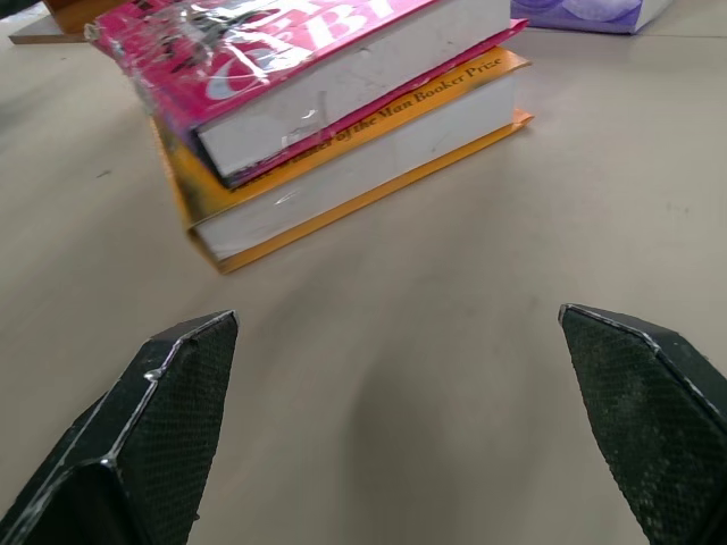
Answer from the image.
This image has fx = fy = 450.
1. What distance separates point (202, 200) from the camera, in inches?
Looks like 6.9 inches.
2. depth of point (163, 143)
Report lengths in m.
Estimated at 0.215 meters.
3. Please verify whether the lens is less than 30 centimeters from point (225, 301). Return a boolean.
true
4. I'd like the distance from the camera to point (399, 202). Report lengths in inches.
Approximately 7.3 inches.
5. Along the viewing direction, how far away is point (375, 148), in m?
Point (375, 148) sits about 0.176 meters away.
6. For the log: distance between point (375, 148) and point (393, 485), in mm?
Somewhere around 121 millimeters.
